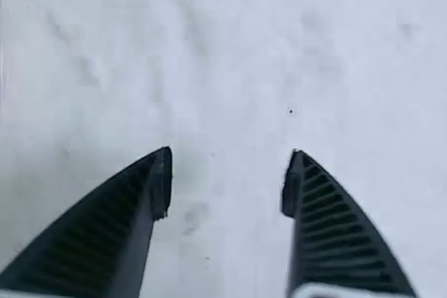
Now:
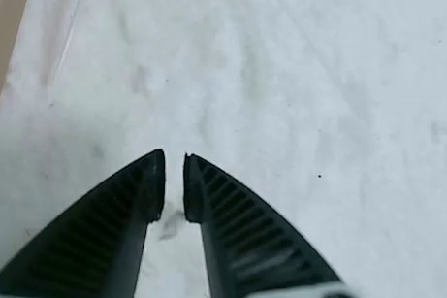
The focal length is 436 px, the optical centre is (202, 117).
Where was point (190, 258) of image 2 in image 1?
[183, 229]
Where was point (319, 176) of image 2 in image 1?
[290, 111]
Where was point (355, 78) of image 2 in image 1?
[304, 7]
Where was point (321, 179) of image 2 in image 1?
[293, 113]
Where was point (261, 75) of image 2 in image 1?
[206, 34]
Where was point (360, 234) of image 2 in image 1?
[347, 158]
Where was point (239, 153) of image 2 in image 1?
[204, 117]
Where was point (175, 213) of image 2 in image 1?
hidden
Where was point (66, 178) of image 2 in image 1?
[42, 189]
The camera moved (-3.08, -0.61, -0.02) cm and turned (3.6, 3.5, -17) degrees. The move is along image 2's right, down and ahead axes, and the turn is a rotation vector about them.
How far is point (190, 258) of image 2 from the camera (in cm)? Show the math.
Same point in image 1: (183, 229)
Lens distortion: small
Corrected for the turn = (183, 229) rotated by (-3.6, -3.5, 17) degrees = (119, 244)
Disparity in x = 119 - 190 = -71 px
Pixels from centre = 119 - 202 = -83 px
Depth = (focal length * move right - pixels from centre * move ahead) / disparity = (436 * (-3.08) - (-83) * (-0.02)) / (-71) = (-1342.88 - 1.66) / (-71) = -1344.54 / (-71) = 18.9 cm
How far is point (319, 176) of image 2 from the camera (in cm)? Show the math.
Same point in image 1: (290, 111)
Lens distortion: small
Corrected for the turn = (290, 111) rotated by (-3.6, -3.5, 17) degrees = (257, 160)
Disparity in x = 257 - 319 = -62 px
Pixels from centre = 257 - 202 = 55 px
Depth = (focal length * move right - pixels from centre * move ahead) / disparity = (436 * (-3.08) - 55 * (-0.02)) / (-62) = (-1342.88 - (-1.1)) / (-62) = -1341.78 / (-62) = 21.6 cm
